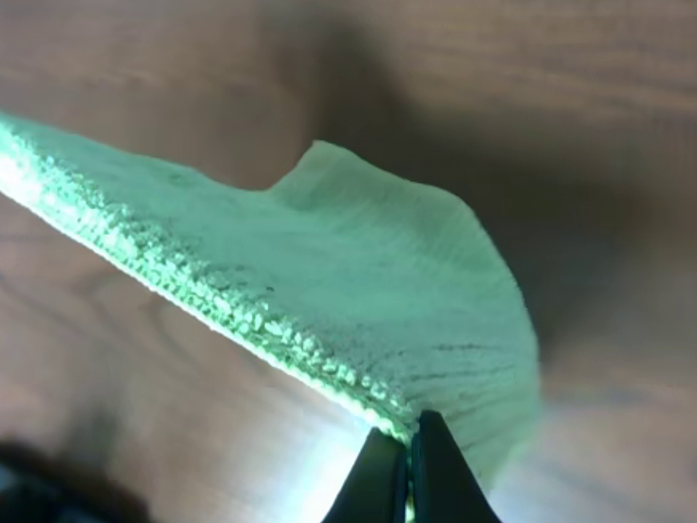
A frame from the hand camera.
Question: am i right that the point at 209,356 is further from camera than the point at 638,125
(A) No (B) Yes
Answer: B

Question: What's the range from the camera to the point at 350,161?
(A) 42.5 centimetres (B) 27.3 centimetres
Answer: A

Question: Does the point at 659,359 fall at a range of less than 21 centimetres from the camera?
(A) No (B) Yes
Answer: A

Question: the depth at the point at 530,302?
(A) 54.4 centimetres (B) 142.0 centimetres (C) 87.9 centimetres (D) 33.7 centimetres
Answer: D

Question: Where along the depth axis is the point at 396,179, counting from the camera?
(A) 40.3 centimetres (B) 62.8 centimetres (C) 97.9 centimetres (D) 152.6 centimetres
Answer: A

